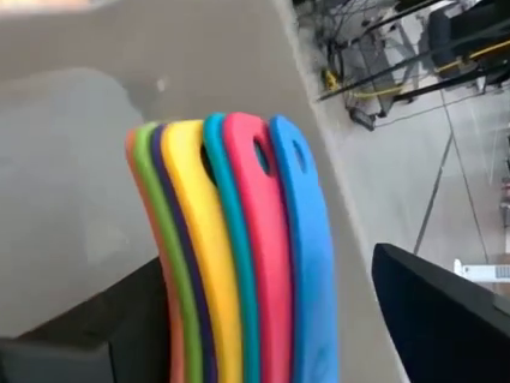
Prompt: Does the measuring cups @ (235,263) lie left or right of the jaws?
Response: left

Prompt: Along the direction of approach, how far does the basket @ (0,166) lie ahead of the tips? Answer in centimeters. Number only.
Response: 1.7

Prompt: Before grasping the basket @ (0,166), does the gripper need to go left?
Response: yes

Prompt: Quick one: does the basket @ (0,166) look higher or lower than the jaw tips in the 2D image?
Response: higher

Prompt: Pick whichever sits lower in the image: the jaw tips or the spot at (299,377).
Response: the spot at (299,377)

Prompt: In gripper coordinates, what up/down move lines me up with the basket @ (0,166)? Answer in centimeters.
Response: 2.2 up

